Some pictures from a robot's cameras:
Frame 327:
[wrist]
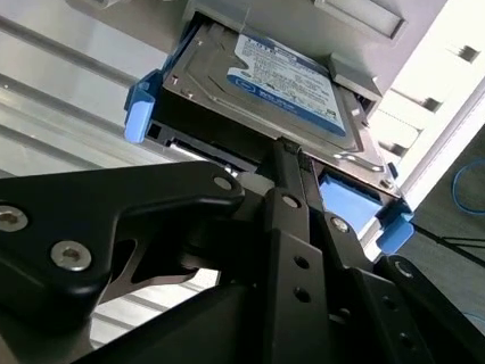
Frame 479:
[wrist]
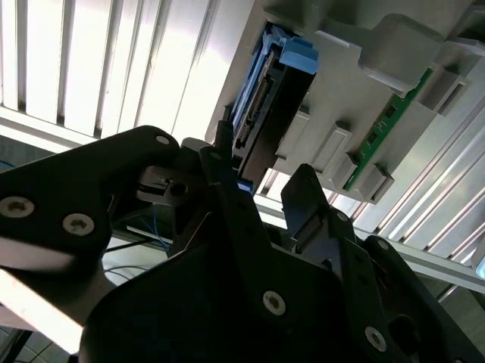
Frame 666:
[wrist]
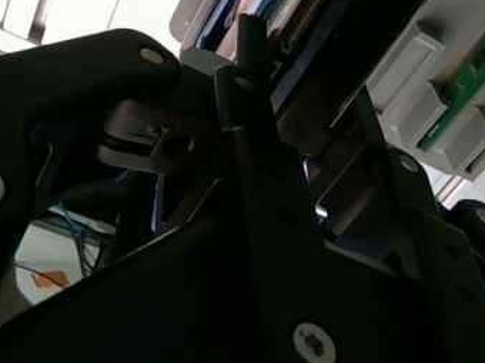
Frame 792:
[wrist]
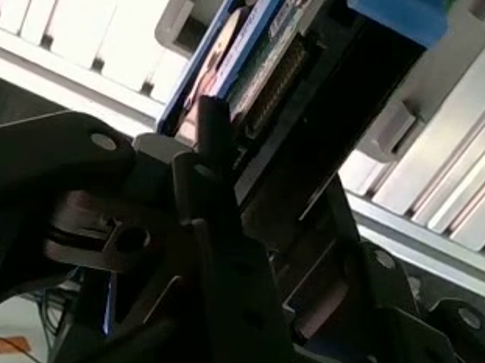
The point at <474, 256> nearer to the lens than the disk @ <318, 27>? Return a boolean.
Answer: False
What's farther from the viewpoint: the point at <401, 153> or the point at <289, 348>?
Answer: The point at <401, 153>, I'd say.
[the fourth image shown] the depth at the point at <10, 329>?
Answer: The depth is 147.4 cm.
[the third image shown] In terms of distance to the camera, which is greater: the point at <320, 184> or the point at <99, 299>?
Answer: That's the point at <320, 184>.
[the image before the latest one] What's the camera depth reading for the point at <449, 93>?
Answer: It's roughly 31.2 cm from the lens.
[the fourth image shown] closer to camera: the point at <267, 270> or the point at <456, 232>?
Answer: Closer: the point at <267, 270>
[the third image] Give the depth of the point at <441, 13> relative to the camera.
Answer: The camera is 29.4 cm from the point at <441, 13>.
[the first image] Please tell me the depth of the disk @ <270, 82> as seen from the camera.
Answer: Roughly 21.4 cm from the viewpoint.
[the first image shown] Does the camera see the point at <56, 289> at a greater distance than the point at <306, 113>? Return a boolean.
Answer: False
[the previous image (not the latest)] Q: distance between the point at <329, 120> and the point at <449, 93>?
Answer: My estimate is 20.1 cm.
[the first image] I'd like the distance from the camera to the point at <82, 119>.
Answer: I'd estimate 33.7 cm.
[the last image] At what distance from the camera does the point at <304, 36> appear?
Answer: I'd estimate 13.1 cm.
